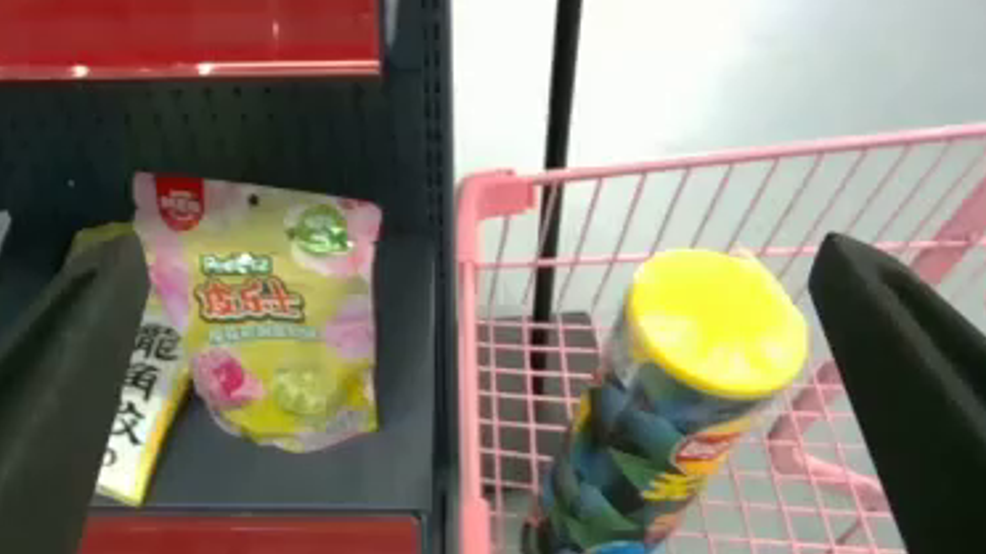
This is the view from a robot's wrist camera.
Query: Tell me the width of the yellow lid in the real world. Measure in millimeters.
Result: 67 millimeters.
Query: If I'm looking through this camera, how far away is the yellow lid? Measure in millimeters.
Result: 320 millimeters.
